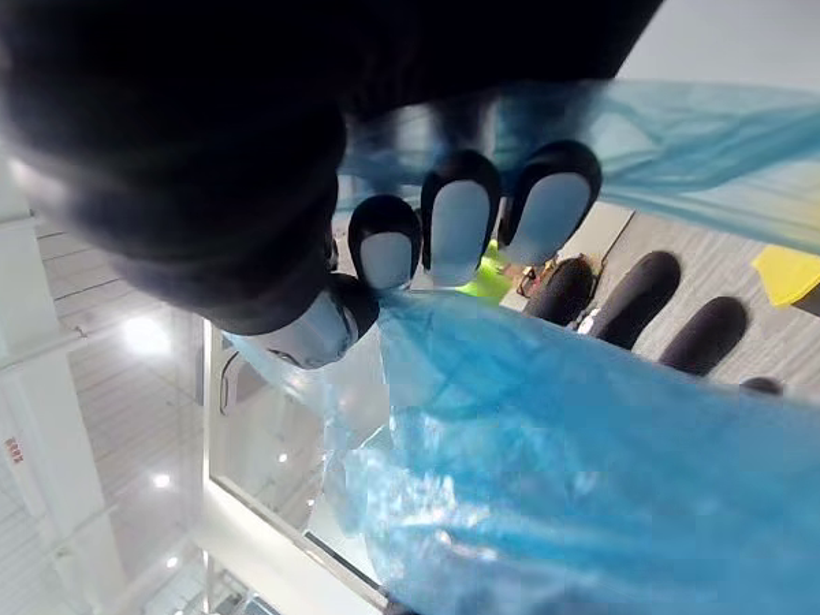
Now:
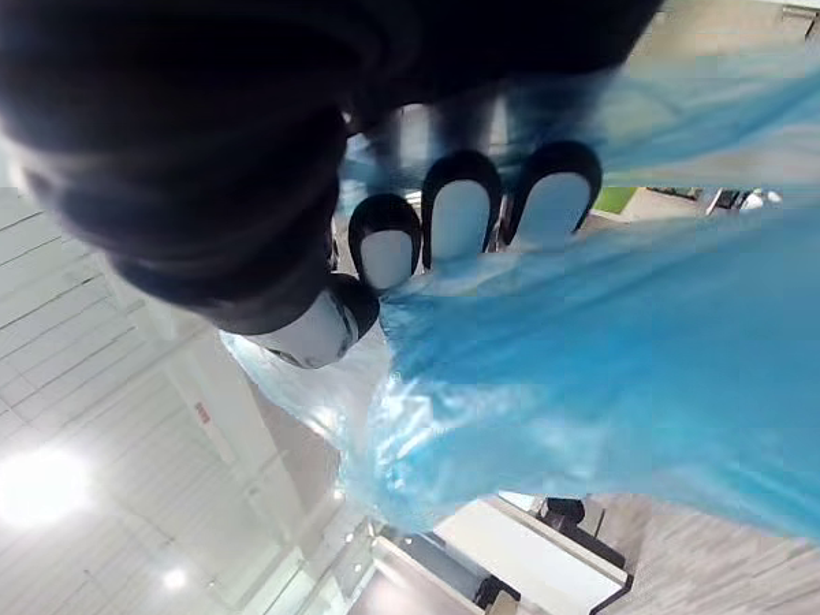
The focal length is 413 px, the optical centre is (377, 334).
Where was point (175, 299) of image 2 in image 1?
on the gripper
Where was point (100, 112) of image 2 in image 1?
on the gripper
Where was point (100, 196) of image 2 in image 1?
on the gripper
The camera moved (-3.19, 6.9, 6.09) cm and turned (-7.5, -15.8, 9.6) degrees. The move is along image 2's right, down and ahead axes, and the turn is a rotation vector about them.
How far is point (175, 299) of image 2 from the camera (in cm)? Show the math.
Match in image 1: it moves with the camera, so can't triangulate
Estimated depth ≈ 6.8 cm
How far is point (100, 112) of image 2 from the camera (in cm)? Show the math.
Match in image 1: it moves with the camera, so can't triangulate
Estimated depth ≈ 4.2 cm
